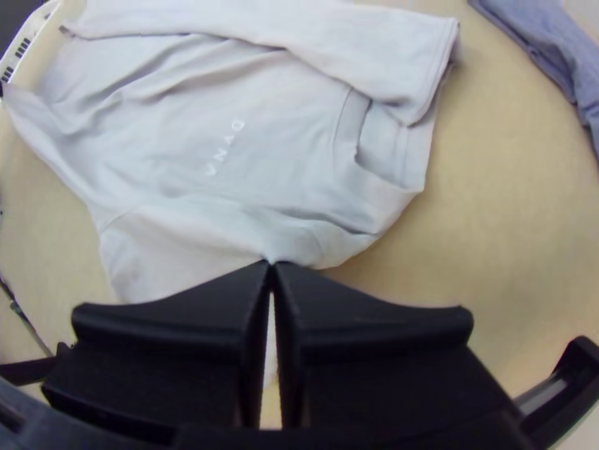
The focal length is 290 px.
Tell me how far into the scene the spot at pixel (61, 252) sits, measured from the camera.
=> 25.8 cm
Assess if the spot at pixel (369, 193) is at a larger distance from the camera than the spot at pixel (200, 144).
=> no
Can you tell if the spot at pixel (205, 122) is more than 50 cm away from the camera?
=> no
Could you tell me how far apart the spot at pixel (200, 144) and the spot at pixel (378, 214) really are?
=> 16.1 cm
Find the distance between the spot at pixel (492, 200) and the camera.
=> 19.9 cm
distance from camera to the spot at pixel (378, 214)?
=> 19.9 cm
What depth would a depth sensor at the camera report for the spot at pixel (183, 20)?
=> 26.0 cm
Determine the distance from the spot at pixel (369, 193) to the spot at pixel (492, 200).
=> 11.2 cm
